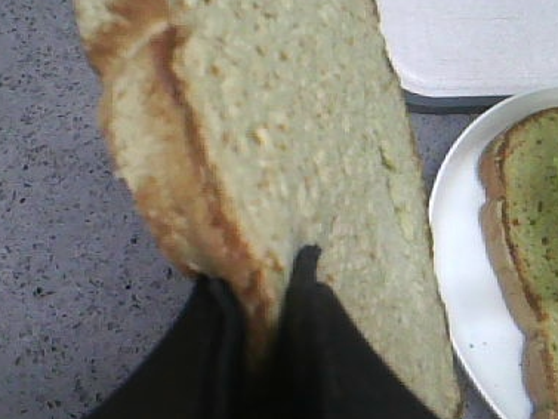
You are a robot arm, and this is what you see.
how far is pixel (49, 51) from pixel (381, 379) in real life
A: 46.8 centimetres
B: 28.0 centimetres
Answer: B
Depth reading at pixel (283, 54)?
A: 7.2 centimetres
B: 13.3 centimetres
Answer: B
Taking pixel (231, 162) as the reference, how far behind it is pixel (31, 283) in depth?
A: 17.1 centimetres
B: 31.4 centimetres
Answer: A
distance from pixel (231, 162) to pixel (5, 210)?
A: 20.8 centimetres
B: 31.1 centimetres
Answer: A
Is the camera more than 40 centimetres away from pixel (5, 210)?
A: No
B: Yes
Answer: A
